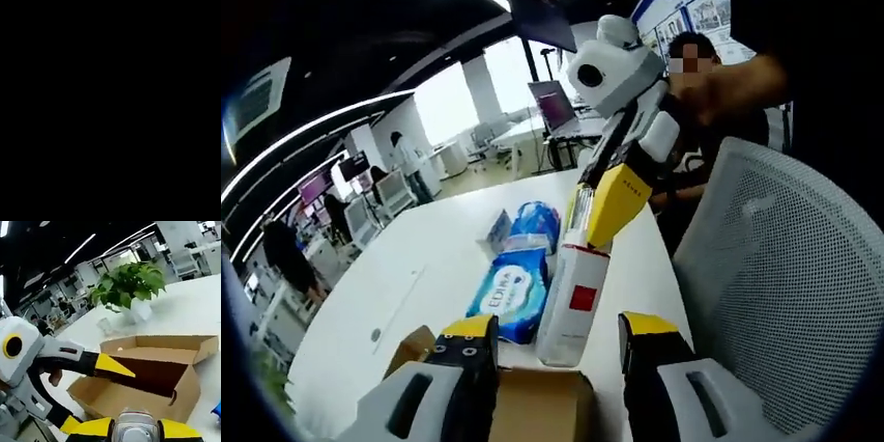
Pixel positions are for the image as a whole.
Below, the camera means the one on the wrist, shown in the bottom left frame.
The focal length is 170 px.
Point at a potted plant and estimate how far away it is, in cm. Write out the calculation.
Position in the image: (128, 287)
Edges: (105, 274), (150, 299)
Apparent size = sqrt((150 - 105)**2 + (299 - 274)**2) = 51 px
Physical size ~ 23.3 cm
Depth = focal length * physical size / apparent size = 170 * 23.3 / 51 = 77.7 cm
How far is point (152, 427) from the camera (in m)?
0.095
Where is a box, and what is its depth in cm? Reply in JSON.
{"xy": [145, 371], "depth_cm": 39.1}
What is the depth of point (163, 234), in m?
4.839
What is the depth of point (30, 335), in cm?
16.7
